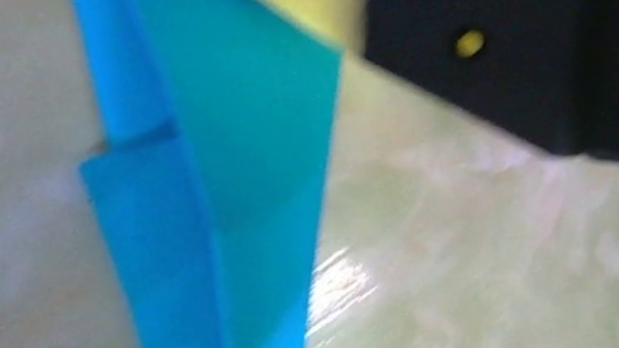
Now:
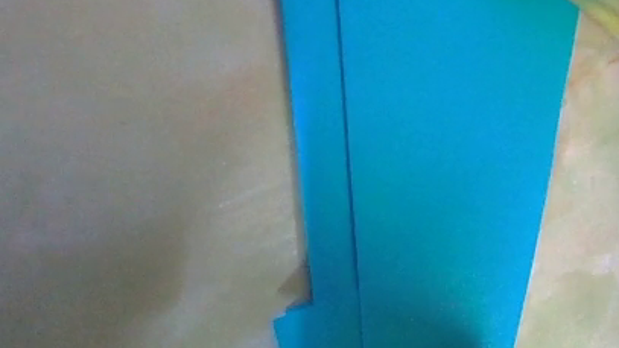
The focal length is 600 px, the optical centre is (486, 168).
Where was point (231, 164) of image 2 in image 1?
[12, 47]
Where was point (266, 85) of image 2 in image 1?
out of view
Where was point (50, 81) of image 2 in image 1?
out of view
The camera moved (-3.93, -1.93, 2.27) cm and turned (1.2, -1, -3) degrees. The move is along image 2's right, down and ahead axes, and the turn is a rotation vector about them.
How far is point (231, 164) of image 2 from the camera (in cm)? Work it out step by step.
Match in image 1: (12, 47)
Lens distortion: too large to triangulate
Depth: about 6.7 cm
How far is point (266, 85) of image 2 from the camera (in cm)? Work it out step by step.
Match in image 1: out of view, so can't triangulate
Depth: about 6.9 cm
